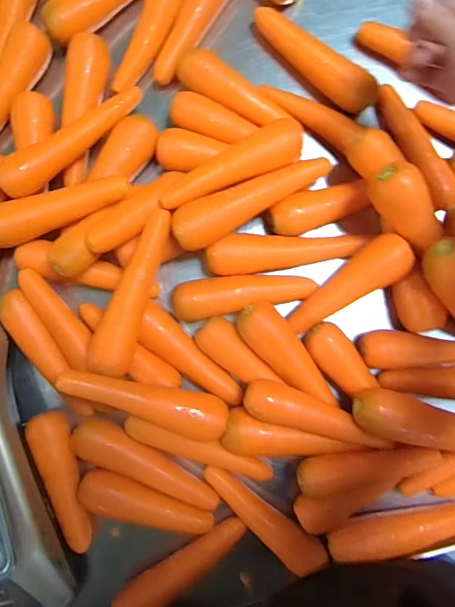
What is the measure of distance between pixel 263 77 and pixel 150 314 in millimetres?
325

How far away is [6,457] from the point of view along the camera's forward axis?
1.497 ft

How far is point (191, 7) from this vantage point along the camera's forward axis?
512 mm

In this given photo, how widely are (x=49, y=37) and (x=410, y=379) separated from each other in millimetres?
589

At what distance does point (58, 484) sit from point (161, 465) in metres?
0.12

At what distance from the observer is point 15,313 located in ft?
1.65

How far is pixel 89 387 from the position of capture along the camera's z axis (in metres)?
0.44

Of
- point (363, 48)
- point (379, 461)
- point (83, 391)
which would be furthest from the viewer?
point (363, 48)

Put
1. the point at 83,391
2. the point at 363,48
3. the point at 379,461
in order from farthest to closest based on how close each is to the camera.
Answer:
the point at 363,48 → the point at 379,461 → the point at 83,391

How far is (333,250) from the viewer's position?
51.0 centimetres

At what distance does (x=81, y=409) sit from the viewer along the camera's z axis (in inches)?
20.42

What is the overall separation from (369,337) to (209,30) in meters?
0.42

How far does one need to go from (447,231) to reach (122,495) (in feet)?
1.52

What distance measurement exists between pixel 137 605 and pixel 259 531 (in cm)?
15.9

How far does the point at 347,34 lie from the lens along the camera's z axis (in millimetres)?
544

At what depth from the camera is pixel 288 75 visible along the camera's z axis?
535 mm

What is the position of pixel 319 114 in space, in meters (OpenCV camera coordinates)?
(0.107, -0.218, 0.508)

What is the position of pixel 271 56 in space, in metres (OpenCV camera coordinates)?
(0.054, -0.299, 0.533)

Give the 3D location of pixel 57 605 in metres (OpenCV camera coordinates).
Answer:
(-0.186, 0.330, 0.482)

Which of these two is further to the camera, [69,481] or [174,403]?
[69,481]

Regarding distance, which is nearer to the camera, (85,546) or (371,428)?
(371,428)

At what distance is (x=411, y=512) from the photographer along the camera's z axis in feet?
1.66

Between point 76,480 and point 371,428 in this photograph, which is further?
point 76,480
